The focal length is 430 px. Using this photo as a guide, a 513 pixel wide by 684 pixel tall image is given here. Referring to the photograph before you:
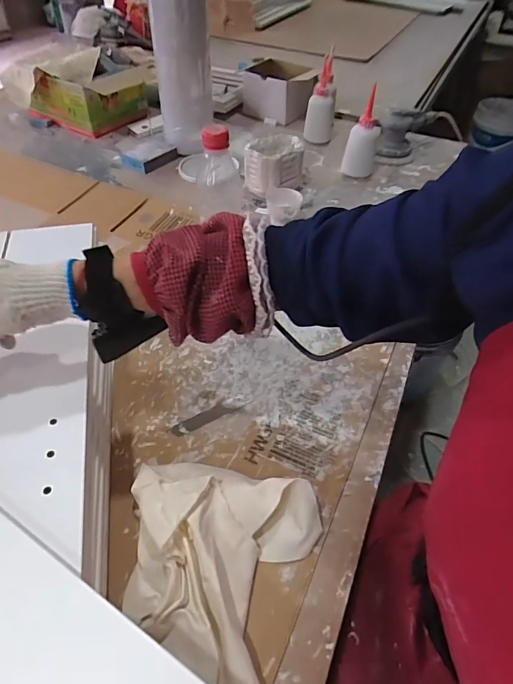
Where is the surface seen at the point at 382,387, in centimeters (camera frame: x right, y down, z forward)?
(16.0, 5.8, 54.6)

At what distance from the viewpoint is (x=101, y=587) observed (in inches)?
13.81

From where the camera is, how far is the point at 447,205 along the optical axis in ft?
0.78

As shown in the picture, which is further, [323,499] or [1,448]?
[323,499]

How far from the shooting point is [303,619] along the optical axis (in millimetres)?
373

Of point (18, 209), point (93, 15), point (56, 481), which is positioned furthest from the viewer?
point (93, 15)

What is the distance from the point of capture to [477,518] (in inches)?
8.31

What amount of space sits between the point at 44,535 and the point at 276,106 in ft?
3.77

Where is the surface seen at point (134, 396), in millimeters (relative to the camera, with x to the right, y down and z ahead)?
(-148, 65, 518)

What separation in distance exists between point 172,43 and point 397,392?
74.0 cm

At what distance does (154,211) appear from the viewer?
0.77 metres

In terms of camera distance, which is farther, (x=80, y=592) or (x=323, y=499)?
(x=323, y=499)

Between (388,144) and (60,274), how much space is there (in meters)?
0.84

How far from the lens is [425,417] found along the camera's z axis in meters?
1.47

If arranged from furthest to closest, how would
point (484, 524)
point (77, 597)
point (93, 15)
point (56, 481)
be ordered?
point (93, 15) > point (56, 481) > point (77, 597) > point (484, 524)

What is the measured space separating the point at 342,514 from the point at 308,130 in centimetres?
93.2

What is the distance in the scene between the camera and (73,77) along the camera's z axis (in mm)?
939

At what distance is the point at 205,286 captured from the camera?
1.142ft

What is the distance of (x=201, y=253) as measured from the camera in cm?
34.0

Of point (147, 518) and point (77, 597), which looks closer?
point (77, 597)

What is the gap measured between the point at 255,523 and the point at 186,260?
24.3 centimetres

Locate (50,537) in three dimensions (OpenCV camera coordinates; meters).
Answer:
(-0.150, 0.143, 0.312)

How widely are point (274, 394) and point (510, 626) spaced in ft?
1.18
